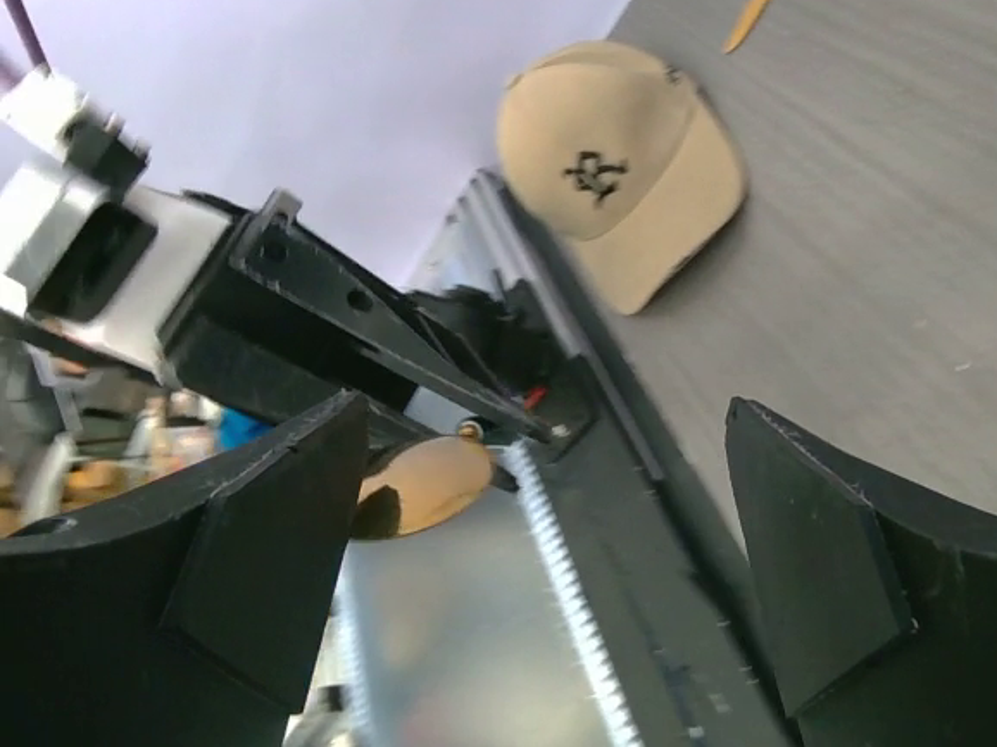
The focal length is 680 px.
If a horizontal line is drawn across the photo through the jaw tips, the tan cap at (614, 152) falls above it.
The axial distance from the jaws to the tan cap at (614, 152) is 372 mm.
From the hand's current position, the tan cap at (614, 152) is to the right.
